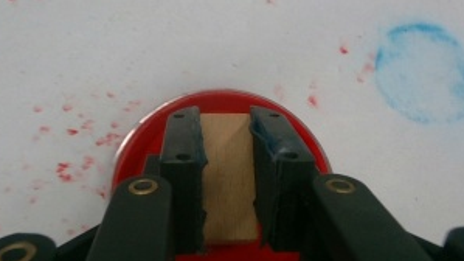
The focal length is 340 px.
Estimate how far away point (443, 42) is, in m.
0.150
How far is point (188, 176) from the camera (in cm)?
8.2
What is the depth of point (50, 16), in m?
0.154
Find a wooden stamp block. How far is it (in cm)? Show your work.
Location: (228, 179)
Edge pixels: (227, 113), (230, 243)
Span in the image = sqrt((230 - 227)**2 + (243 - 113)**2) = 130 px
Real span ~ 4.1 cm
Distance = focal length * real span / span in the image = 340 * 4.1 / 130 = 10.7 cm
